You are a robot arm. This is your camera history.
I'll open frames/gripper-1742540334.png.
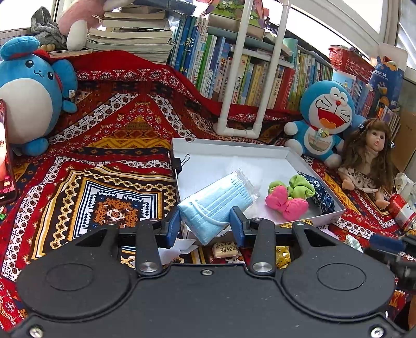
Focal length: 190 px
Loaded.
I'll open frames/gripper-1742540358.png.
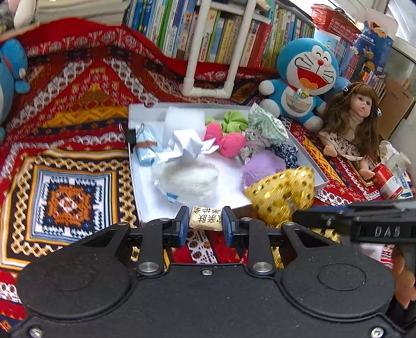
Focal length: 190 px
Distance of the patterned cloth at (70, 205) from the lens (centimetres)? 18.7 cm.
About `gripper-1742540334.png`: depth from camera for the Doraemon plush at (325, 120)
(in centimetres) 44.4 cm.
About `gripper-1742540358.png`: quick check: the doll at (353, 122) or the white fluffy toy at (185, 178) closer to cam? The white fluffy toy.
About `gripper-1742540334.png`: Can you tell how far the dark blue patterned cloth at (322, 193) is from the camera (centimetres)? 30.5 cm.
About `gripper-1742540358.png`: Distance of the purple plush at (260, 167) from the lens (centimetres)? 26.7 cm.
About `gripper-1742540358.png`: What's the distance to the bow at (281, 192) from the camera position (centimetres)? 18.8 cm.
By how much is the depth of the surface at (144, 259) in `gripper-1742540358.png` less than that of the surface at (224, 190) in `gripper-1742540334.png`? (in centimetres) 8.7 cm.
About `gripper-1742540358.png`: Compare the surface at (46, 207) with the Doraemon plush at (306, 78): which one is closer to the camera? The surface at (46, 207).
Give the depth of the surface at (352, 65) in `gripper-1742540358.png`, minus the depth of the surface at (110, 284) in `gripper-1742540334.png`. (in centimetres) 51.6 cm.
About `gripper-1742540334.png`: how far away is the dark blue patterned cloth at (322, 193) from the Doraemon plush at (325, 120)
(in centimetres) 24.6 cm.
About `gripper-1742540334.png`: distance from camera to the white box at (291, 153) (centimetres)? 46.0 cm.
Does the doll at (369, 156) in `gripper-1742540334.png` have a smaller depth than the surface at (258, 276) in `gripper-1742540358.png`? No.
